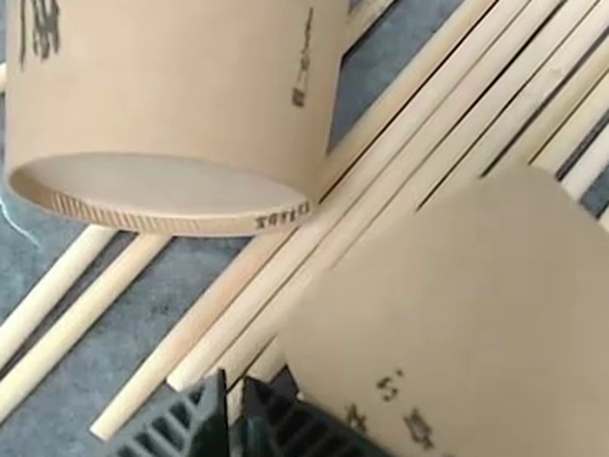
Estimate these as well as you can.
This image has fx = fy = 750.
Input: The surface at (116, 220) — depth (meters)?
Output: Approx. 0.139 meters.
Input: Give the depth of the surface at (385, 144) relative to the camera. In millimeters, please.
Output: Approx. 150 millimeters.
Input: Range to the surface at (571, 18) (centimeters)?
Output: Approx. 15.9 centimeters.
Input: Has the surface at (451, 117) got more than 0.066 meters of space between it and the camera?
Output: Yes.
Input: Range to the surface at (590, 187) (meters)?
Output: Approx. 0.149 meters.
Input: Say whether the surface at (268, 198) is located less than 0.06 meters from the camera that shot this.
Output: No.
